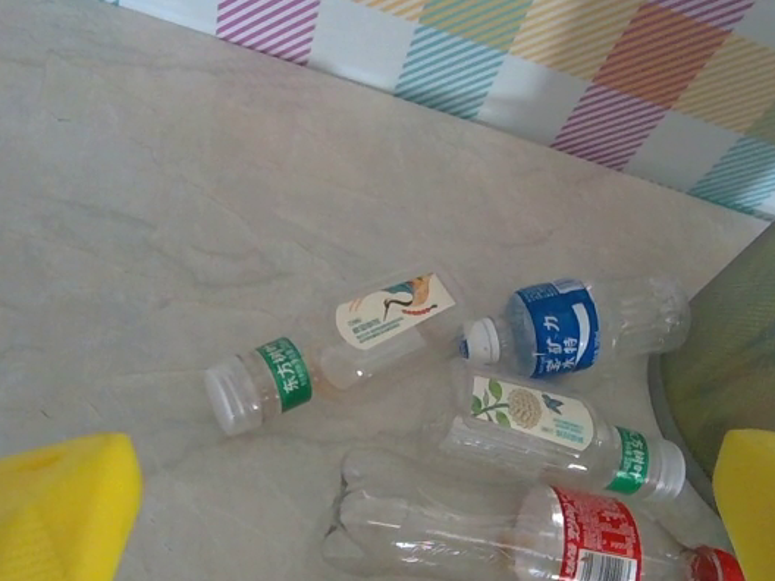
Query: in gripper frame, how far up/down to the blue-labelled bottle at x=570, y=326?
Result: 14.5 cm down
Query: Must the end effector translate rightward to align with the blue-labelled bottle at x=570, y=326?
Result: Yep
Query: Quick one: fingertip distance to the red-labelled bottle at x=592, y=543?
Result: 25.0 cm
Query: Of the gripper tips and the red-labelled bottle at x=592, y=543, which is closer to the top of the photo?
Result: The gripper tips
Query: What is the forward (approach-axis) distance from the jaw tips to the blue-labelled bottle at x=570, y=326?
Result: 25.4 cm
